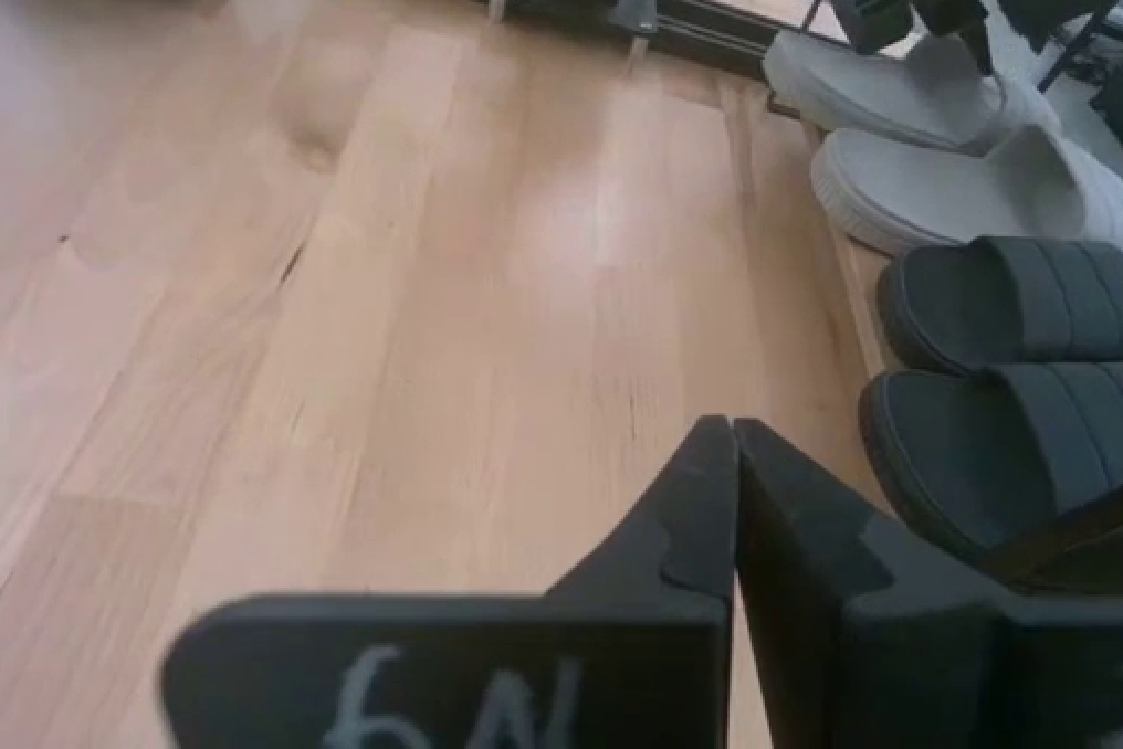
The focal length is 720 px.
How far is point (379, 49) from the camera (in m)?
0.444
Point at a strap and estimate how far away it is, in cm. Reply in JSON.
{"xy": [1088, 317], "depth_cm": 33.1}
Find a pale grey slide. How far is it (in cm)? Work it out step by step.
Pixel: (916, 98)
Edges: (763, 61), (1055, 113)
Size in the image = sqrt((1055 - 763)^2 + (113 - 61)^2) = 297 px
True size: about 19.7 cm
Distance from the camera = focal length * true size / size in the image = 720 * 19.7 / 297 = 47.8 cm
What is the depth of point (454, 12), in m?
0.495
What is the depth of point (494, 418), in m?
0.314
